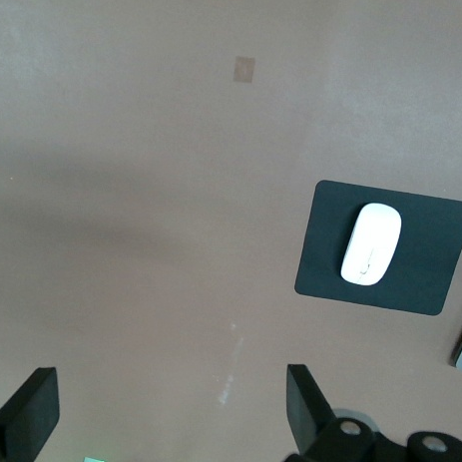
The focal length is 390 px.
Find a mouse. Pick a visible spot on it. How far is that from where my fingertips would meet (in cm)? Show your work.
Where the fingertips would meet: at (174, 373), depth: about 16.4 cm
Mouse: at (373, 239), depth: about 49.7 cm
Forward = object depth - fingertip depth = 49.7 - 16.4 = 33.3 cm
Right of the fingertips: about 23.6 cm
Down from the fingertips: about -4.5 cm
Straight-line distance = sqrt(forward^2 + right^2 + down^2) = sqrt(33.3^2 + 23.6^2 + (-4.5)^2) = 41.1 cm
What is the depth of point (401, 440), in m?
0.582
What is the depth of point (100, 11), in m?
0.478
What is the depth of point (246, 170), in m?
0.511
